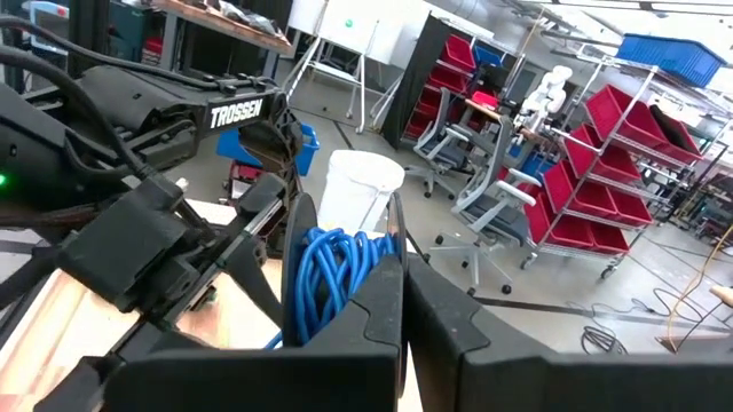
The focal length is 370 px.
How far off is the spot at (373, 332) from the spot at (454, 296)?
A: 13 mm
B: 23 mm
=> B
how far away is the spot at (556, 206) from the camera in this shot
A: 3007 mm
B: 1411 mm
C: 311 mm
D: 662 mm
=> A
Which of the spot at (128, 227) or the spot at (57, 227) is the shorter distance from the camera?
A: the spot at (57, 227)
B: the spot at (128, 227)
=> B
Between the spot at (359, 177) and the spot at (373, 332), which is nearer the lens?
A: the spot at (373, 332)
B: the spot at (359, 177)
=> A
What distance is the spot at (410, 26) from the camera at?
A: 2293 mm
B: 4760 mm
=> B
